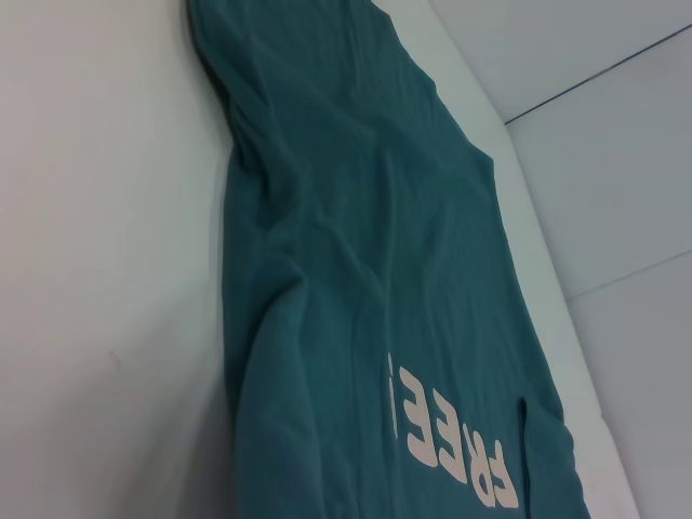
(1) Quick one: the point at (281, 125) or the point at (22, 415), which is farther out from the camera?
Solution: point at (281, 125)
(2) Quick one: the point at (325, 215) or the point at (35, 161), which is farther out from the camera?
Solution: point at (325, 215)
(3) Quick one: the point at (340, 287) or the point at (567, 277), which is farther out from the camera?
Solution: point at (567, 277)
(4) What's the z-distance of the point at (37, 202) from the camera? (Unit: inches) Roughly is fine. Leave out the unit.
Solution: 8
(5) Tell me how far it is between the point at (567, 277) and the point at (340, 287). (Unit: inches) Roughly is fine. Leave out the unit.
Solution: 32
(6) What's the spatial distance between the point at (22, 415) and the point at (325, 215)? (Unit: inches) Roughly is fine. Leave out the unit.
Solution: 7
